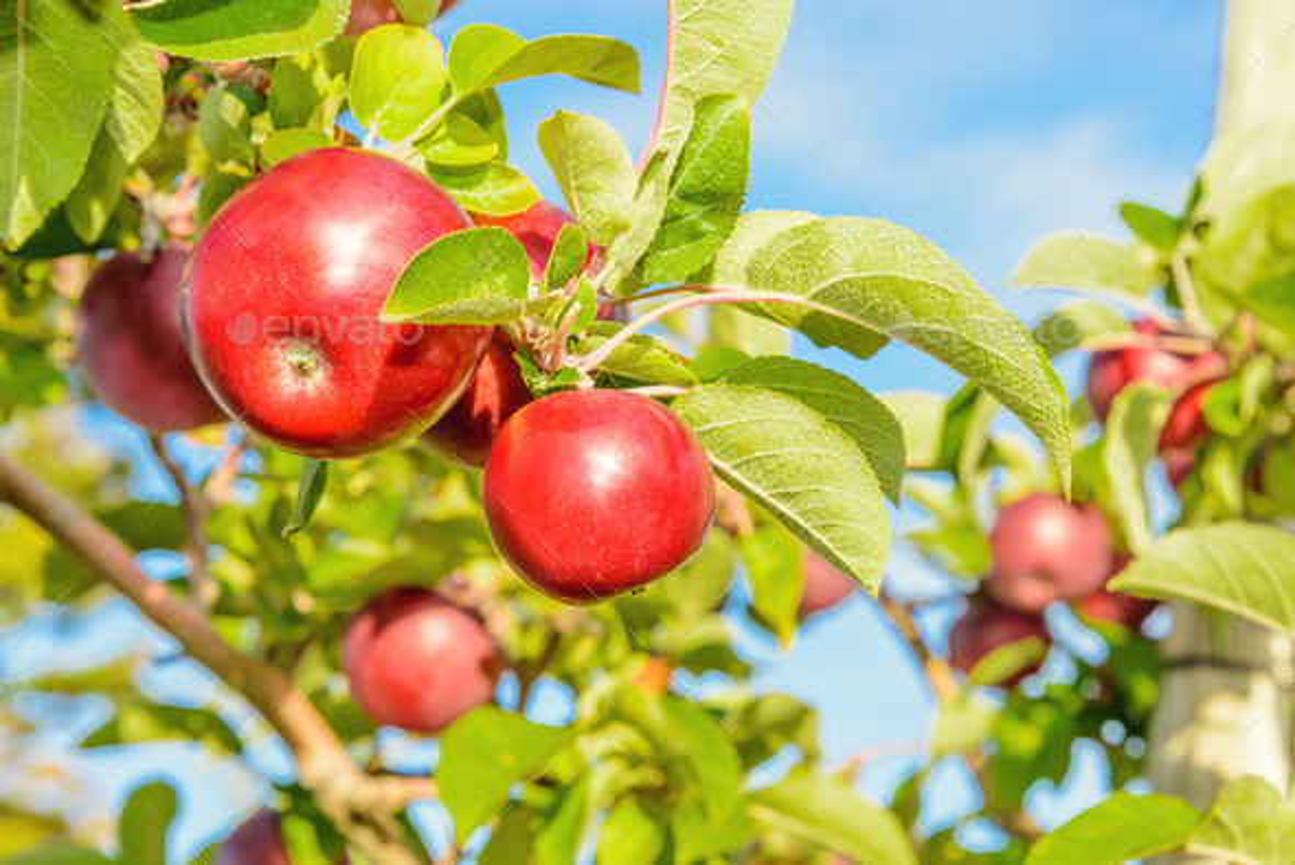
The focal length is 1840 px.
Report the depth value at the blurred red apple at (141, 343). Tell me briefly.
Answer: The depth is 23.1 inches.
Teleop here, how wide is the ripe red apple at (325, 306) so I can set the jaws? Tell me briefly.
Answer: About 2.9 inches, judging by the image.
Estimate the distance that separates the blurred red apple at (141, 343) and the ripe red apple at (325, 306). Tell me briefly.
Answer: My estimate is 7.2 inches.
